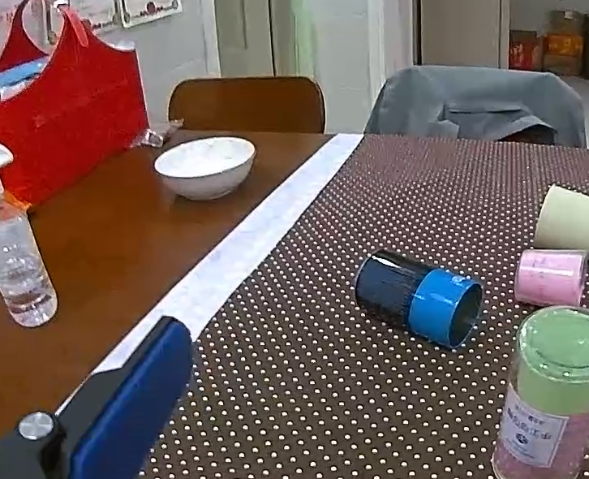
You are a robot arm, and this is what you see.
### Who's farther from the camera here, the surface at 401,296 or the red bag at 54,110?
red bag at 54,110

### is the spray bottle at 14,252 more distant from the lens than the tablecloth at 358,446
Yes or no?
Yes

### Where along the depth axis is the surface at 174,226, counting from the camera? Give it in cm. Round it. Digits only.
72

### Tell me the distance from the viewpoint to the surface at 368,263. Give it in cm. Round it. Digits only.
48

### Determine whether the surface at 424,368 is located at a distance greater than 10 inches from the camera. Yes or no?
Yes

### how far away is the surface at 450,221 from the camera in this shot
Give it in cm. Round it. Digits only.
65

